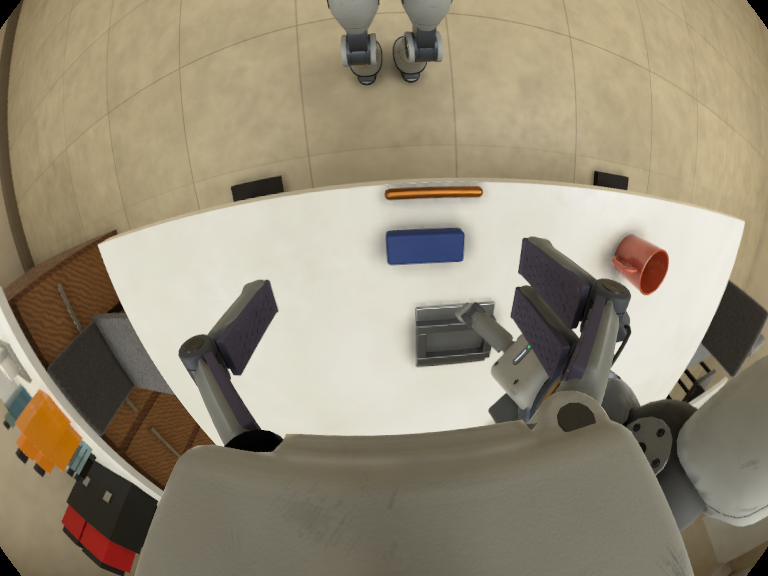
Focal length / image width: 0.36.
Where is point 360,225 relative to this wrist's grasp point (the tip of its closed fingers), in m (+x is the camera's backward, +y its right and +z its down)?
(-0.293, -0.042, -0.096)

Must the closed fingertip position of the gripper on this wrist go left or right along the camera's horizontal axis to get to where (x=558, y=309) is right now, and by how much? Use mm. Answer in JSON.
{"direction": "right", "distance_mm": 61}

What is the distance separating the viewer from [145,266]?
0.453 metres

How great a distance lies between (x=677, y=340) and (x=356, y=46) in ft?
4.407

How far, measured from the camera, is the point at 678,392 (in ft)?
7.029

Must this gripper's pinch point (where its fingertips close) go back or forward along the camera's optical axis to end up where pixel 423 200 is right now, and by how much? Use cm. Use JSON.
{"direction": "forward", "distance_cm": 27.3}

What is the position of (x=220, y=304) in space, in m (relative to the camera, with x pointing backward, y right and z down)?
(-0.497, -0.330, 0.033)

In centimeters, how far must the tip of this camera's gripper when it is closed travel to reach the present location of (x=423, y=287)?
35.2

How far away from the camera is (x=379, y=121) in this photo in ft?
3.152

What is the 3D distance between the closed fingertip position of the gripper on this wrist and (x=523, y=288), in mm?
63

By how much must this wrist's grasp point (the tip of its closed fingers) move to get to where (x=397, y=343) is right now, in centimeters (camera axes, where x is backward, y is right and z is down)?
(-40.8, 2.1, 10.9)

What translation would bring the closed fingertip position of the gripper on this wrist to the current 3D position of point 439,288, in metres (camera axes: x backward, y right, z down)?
(-0.348, 0.091, 0.001)

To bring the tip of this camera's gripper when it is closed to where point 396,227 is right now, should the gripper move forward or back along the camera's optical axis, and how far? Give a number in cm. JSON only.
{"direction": "forward", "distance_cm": 29.5}

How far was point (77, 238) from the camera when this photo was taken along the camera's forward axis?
1.127m

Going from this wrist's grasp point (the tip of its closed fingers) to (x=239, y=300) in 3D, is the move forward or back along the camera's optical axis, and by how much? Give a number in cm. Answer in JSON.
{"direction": "back", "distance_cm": 2.0}

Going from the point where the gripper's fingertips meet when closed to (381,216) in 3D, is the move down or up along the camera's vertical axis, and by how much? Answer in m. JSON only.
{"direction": "up", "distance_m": 0.109}

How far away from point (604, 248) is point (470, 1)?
1.123 metres

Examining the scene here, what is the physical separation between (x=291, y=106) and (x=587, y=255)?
112.4cm

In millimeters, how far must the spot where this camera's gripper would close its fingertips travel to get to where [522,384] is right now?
99

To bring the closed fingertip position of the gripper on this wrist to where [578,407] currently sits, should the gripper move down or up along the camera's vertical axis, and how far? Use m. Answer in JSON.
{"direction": "down", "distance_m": 0.022}
